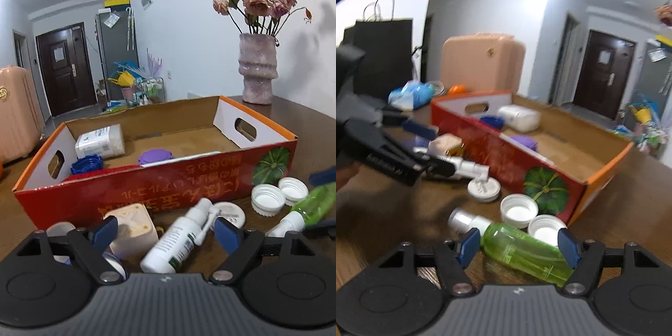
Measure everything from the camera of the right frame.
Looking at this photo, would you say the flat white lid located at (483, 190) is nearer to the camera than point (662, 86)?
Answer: Yes.
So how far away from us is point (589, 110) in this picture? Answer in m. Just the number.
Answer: 4.206
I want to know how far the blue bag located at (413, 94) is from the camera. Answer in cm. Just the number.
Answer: 48.2
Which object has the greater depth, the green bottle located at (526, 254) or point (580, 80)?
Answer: point (580, 80)
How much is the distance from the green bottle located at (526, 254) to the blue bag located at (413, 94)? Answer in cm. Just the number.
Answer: 52.4
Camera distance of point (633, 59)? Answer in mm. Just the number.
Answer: 3039
